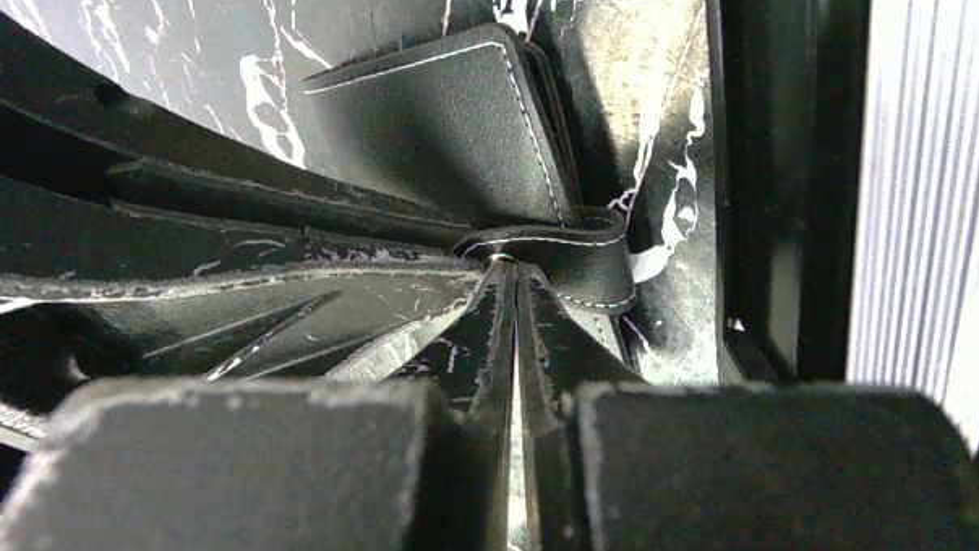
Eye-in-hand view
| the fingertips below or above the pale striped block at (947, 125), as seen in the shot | below |
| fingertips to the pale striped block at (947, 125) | 0.108 m |
